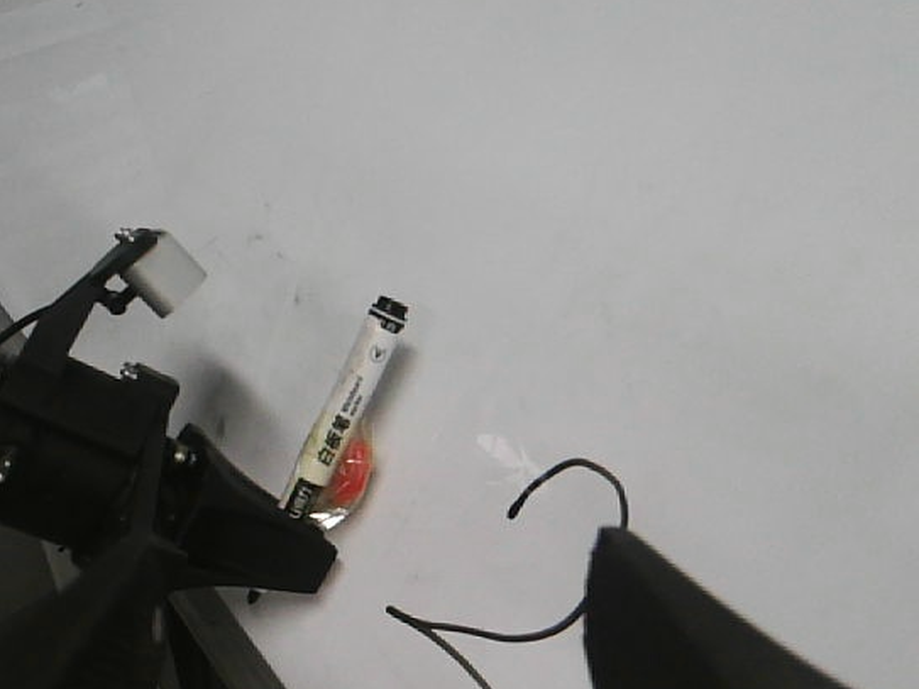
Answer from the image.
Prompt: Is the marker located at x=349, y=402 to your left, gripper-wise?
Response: Yes

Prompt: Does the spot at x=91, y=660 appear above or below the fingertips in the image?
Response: Below

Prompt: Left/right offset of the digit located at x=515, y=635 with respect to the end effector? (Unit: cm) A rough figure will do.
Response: Right by 5 cm

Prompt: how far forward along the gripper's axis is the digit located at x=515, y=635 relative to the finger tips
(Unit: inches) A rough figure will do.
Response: 5 in

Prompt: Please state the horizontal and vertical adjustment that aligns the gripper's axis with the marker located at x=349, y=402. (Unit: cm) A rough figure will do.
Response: Left by 1 cm / down by 6 cm

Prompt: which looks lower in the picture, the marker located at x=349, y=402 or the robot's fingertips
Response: The robot's fingertips

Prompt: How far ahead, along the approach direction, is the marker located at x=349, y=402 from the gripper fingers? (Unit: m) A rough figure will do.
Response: 0.21 m

